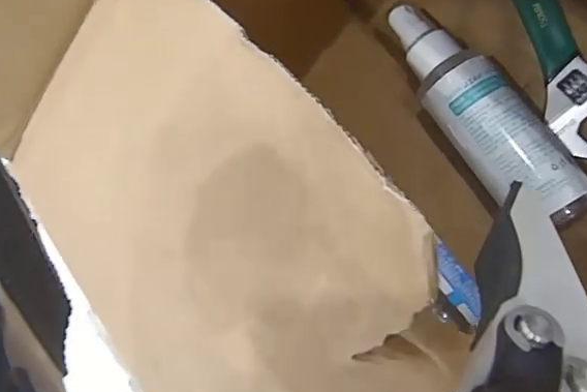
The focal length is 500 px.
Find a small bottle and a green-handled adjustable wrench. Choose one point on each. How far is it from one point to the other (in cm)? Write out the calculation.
Small bottle: pixel (471, 98), depth ≈ 24.4 cm
Green-handled adjustable wrench: pixel (578, 87), depth ≈ 24.6 cm
Offset across the image ≈ 5.6 cm
Depth offset = 24.6 - 24.4 = 0.2 cm
Straight-line distance = √(offset across the image² + depth offset²) = √(5.6² + 0.2²) = 5.6 cm
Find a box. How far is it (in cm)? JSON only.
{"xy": [238, 238], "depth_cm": 15.4}
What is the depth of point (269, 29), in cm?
27.9
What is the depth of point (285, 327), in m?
0.14
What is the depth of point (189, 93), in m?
0.17
